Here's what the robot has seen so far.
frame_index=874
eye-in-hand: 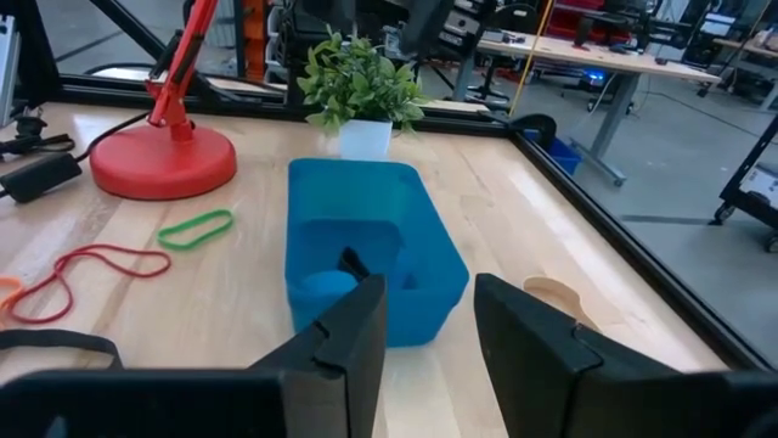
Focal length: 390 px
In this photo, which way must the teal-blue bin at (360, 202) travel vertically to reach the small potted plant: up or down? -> Up
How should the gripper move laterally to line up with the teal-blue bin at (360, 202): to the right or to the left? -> Left
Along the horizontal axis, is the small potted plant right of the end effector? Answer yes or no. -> No
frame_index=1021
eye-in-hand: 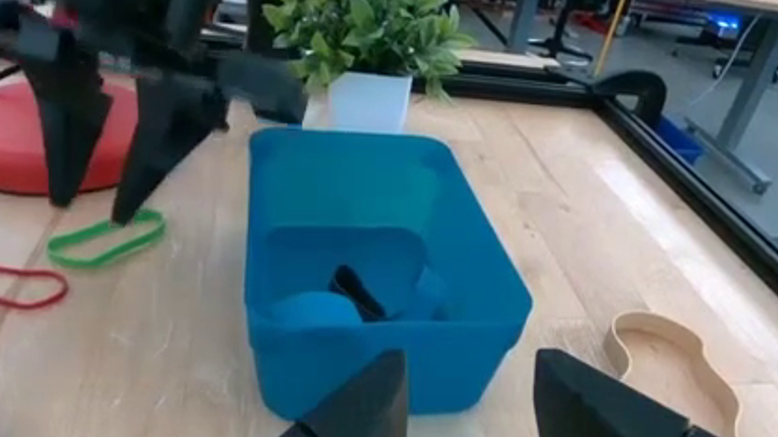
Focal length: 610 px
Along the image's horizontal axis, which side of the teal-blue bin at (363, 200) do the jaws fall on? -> Right
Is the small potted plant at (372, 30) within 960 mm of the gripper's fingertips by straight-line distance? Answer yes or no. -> Yes
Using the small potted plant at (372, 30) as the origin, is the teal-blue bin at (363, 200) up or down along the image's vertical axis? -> Down
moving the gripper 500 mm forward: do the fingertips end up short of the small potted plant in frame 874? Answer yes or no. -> No
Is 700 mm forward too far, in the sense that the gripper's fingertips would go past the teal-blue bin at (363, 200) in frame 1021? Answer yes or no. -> Yes
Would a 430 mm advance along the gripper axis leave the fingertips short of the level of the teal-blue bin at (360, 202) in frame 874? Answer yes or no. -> No
